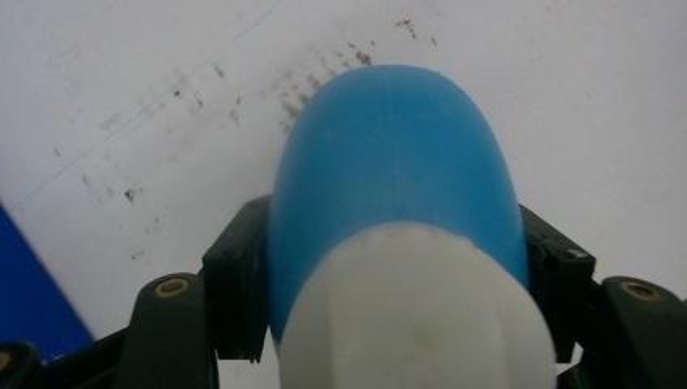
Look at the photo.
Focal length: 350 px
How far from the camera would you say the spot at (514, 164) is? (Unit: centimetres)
22.2 cm
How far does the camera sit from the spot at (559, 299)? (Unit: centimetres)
7.4 cm
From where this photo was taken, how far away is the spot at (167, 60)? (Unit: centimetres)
23.0 cm
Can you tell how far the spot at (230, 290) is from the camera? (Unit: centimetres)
7.3 cm
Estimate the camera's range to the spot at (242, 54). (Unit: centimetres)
22.7 cm
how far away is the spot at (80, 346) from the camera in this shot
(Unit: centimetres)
23.2 cm
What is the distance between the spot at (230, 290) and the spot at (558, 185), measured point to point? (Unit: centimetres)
21.9 cm
